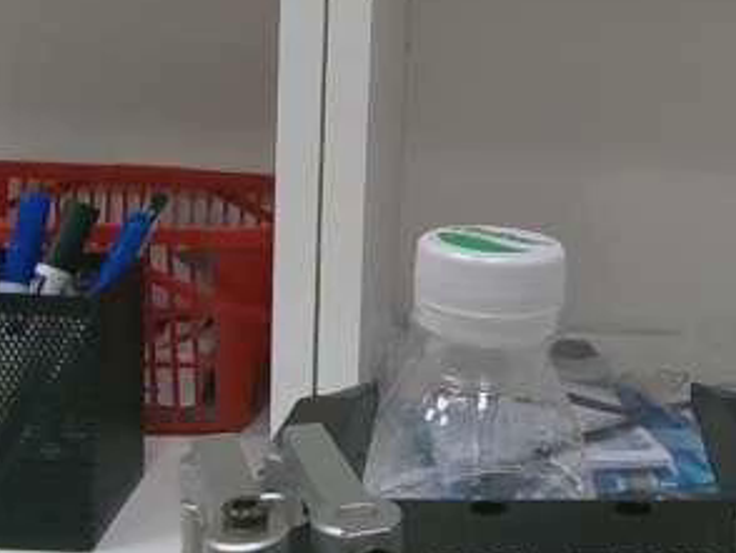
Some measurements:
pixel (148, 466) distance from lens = 50.4 cm.
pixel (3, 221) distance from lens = 49.3 cm.
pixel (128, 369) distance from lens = 45.5 cm.
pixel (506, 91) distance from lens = 63.6 cm.
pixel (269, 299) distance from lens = 51.6 cm.
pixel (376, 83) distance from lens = 45.1 cm.
